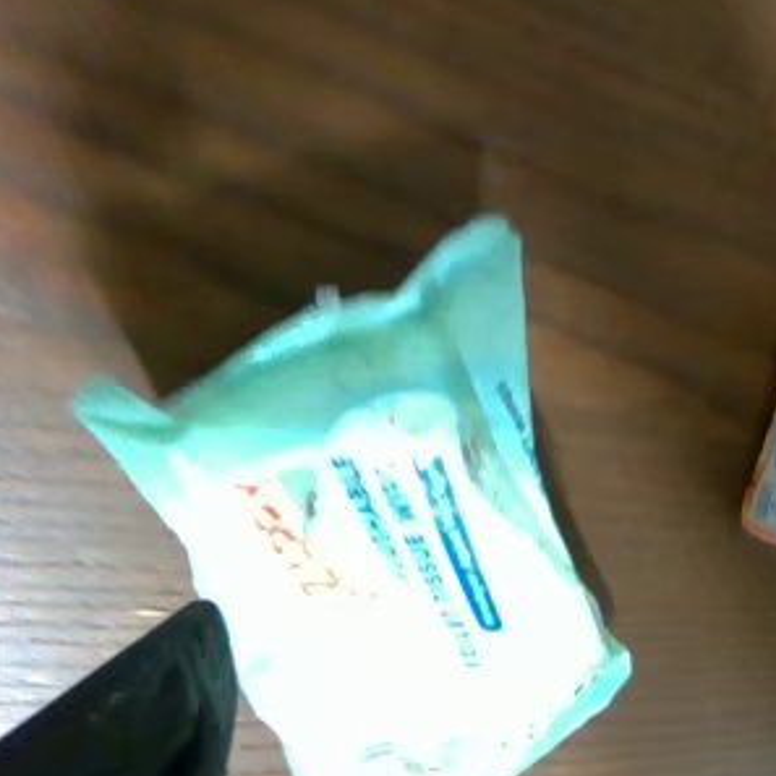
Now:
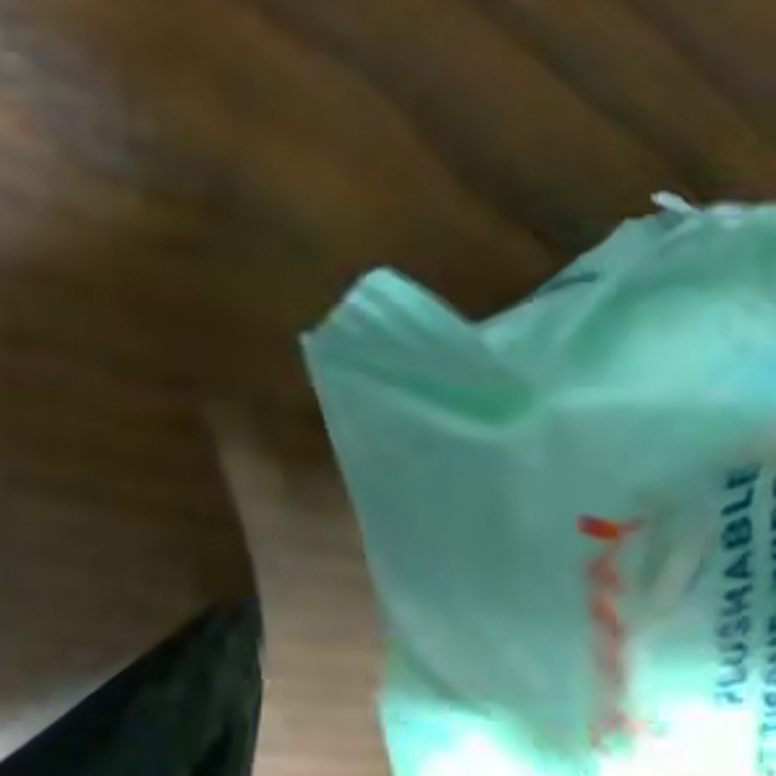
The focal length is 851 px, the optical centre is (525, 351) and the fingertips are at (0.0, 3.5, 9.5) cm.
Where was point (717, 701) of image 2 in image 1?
[391, 577]
